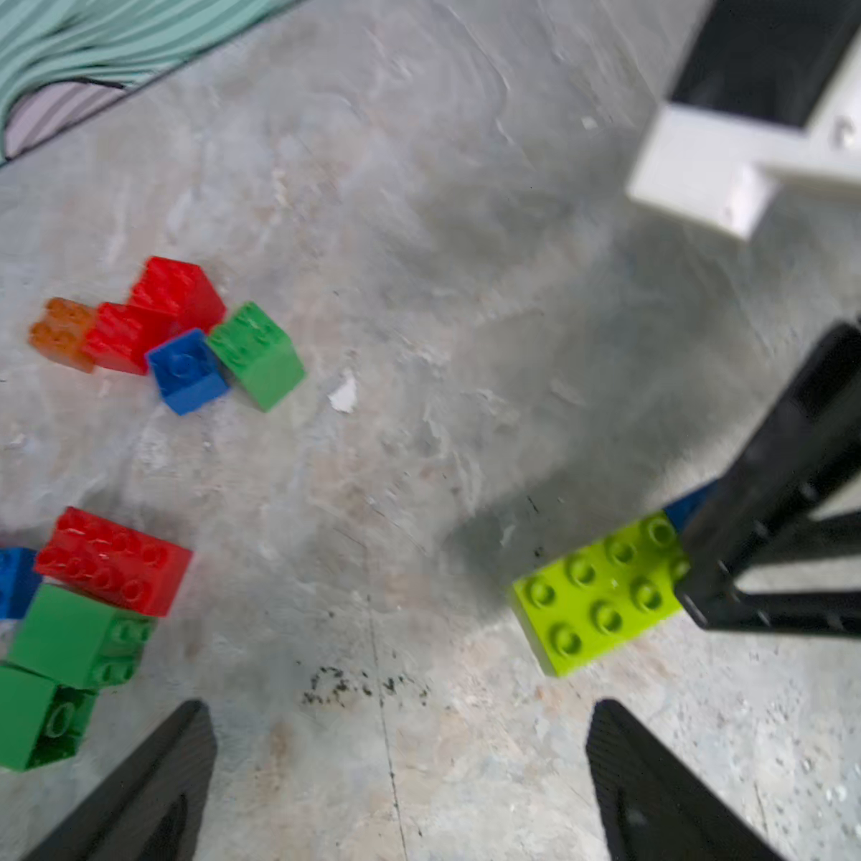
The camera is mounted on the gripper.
**Question:** If a robot correctly reported which side of the square blue brick located at [189, 378] the lime brick located at [601, 593] is on, what did it report, right or left?
**Answer:** right

**Question:** For an observer opposite the camera and looking at it, does the lime brick located at [601, 593] appear to the left of the square blue brick located at [189, 378]?
**Answer:** yes

**Question:** Of the statements the square blue brick located at [189, 378] is nearer or the lime brick located at [601, 593] is nearer, regarding closeness to the lens, which one holds?
**Answer:** the lime brick is nearer

**Question:** If pixel rows were numbered from the bottom of the photo upward, which of the square blue brick located at [189, 378] or the lime brick located at [601, 593] would sit on a higher-numbered row?
**Answer:** the square blue brick

